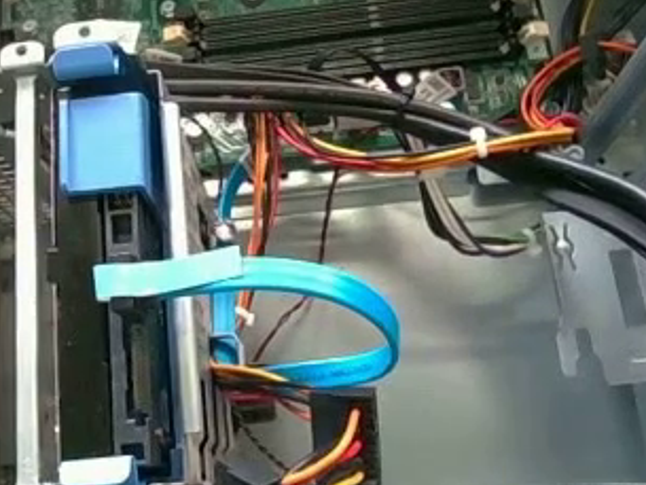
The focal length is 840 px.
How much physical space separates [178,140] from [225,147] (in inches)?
5.17

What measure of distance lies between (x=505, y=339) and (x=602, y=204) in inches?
4.47

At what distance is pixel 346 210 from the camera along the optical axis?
371mm

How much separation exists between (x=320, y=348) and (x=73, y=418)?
0.171 m

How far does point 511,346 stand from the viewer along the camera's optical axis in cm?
35.7

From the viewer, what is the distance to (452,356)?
13.99 inches

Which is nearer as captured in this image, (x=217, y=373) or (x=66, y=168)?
(x=66, y=168)

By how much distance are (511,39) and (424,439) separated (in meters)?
0.169

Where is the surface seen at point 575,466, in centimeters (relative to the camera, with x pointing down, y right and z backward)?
(8.6, 9.5, -34.3)

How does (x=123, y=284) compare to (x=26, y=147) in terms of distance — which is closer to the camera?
(x=123, y=284)

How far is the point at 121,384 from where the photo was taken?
0.650 ft

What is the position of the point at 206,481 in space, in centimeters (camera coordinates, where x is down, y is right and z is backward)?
(6.4, -3.1, -22.5)

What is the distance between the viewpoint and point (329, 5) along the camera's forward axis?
1.226 feet

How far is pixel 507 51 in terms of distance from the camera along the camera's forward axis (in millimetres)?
365

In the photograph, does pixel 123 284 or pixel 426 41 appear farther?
pixel 426 41

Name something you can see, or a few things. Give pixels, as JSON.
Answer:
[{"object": "blue flat cable", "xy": [312, 274]}]

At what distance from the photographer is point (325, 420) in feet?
0.648

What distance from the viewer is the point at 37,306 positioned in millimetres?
202
